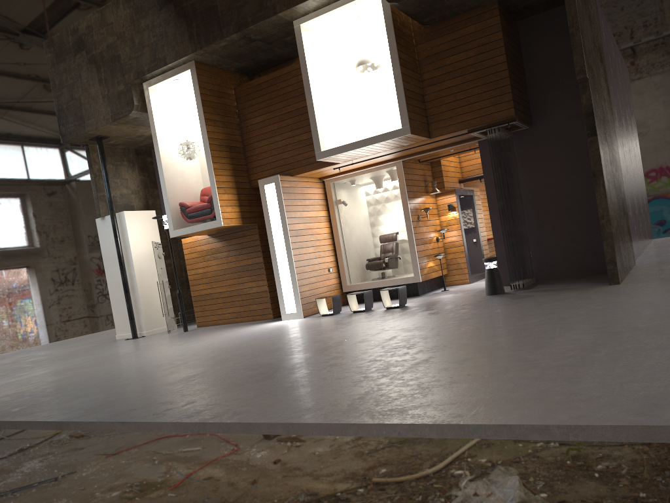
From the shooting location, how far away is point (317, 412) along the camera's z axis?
437 cm

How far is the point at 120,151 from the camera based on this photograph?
1565 centimetres

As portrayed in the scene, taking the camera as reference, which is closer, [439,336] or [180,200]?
[439,336]

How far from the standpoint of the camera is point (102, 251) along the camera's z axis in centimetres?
1521

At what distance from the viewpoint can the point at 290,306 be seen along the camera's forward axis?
12.5 metres

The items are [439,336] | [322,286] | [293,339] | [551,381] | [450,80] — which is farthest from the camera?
[322,286]

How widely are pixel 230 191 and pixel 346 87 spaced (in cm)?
334

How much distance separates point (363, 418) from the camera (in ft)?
13.2

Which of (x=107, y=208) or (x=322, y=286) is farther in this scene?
(x=107, y=208)

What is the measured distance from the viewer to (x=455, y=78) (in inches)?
416

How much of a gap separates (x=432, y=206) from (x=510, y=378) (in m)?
9.87

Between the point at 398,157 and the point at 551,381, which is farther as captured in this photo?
the point at 398,157

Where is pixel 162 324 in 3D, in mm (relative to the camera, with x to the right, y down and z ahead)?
(-4519, 1153, 15191)

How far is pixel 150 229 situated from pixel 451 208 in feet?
25.5

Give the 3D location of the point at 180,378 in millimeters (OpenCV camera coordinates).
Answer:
(-1888, 1196, 7101)

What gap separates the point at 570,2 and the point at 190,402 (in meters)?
7.97

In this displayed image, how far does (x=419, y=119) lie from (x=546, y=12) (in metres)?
3.24

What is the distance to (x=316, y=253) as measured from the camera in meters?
13.1

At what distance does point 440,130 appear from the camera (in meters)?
10.8

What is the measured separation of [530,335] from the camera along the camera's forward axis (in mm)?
6022

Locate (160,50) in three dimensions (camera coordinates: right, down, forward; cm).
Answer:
(-370, -488, 1229)

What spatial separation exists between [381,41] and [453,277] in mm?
5657

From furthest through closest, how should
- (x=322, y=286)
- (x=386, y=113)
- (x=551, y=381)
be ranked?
(x=322, y=286) → (x=386, y=113) → (x=551, y=381)
